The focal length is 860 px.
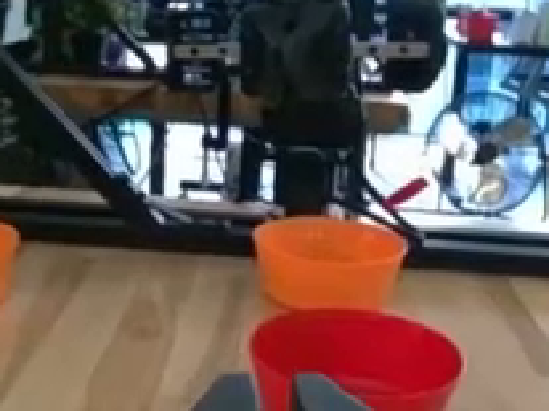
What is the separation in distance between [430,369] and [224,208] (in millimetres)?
363

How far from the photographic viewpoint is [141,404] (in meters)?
0.491

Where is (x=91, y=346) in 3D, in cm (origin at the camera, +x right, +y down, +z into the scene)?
(-12.2, 9.4, 56.4)

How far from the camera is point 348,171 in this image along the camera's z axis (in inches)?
29.72

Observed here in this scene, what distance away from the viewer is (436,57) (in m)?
0.582

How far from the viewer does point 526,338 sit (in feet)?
2.080

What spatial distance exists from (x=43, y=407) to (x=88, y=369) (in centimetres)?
5.4

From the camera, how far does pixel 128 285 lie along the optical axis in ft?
2.236

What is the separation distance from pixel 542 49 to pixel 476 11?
0.303 meters

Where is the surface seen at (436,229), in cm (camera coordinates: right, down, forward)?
(15.0, 2.4, 82.7)

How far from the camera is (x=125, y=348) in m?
0.568

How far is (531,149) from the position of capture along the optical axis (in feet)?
11.927

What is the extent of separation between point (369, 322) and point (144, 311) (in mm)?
188

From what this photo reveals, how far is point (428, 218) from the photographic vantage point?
0.888 m

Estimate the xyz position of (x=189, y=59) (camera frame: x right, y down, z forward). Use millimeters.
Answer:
(-59, -99, 598)

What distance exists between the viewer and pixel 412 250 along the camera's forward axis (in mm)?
771

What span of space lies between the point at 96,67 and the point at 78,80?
5.61 inches
